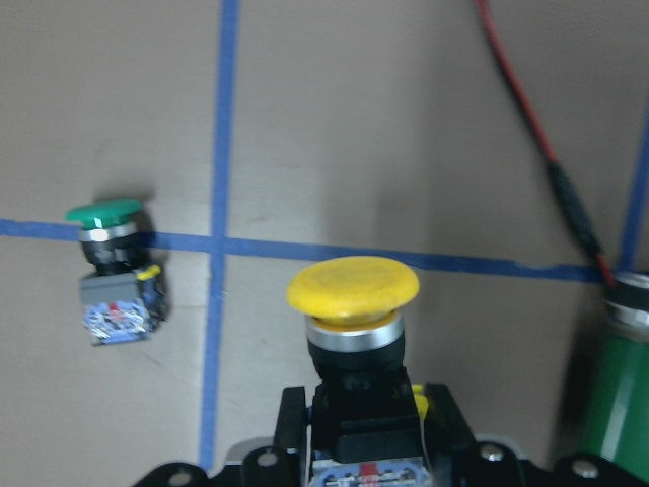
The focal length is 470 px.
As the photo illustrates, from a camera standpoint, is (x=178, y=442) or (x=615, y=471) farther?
(x=178, y=442)

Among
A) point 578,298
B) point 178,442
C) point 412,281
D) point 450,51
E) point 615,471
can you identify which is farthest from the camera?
point 178,442

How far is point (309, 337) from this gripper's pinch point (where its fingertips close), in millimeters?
43

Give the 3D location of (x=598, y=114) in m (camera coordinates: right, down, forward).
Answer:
(0.151, -0.073, 0.261)

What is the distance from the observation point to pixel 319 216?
0.902 feet

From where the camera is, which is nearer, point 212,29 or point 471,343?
point 212,29

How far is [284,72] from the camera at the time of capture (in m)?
0.262

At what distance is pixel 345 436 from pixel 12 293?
9.94 inches

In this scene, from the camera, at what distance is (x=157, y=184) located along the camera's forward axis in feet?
0.900

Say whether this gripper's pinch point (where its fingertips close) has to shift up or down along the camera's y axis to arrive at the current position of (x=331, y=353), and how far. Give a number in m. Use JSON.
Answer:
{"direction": "up", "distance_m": 0.027}

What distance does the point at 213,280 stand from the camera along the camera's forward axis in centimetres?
28.3

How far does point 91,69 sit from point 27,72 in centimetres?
3.7

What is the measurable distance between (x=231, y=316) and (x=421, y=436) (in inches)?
6.86

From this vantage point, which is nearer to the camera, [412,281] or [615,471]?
[615,471]

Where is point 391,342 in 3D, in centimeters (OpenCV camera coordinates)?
(1.8, 2.7, 13.2)

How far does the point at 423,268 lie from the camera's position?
0.914ft

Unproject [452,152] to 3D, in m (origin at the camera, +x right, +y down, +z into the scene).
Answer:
(0.071, -0.053, 0.267)

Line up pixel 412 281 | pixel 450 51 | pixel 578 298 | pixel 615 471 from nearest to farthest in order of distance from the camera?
pixel 615 471 < pixel 412 281 < pixel 450 51 < pixel 578 298

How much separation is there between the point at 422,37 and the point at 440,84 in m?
0.027

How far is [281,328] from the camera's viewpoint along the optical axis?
0.287 m

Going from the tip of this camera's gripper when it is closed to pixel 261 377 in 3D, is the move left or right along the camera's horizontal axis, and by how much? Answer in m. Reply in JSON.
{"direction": "left", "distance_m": 0.054}

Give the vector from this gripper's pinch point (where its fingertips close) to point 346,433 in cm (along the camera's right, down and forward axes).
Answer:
(-0.7, -0.4, -2.6)

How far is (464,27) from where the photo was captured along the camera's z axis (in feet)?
0.838

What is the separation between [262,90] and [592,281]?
221 mm

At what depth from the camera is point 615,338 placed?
217 millimetres

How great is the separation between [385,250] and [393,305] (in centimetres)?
15.0

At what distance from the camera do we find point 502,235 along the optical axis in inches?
10.79
